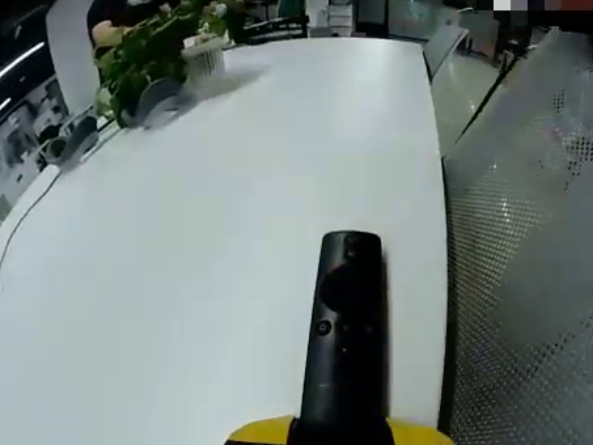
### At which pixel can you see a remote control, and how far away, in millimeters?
(342, 364), 102 millimetres

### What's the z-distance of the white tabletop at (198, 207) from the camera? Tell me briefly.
I'd estimate 242 millimetres.

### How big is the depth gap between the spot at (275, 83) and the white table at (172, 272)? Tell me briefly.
The spot at (275, 83) sits 315 millimetres further back.

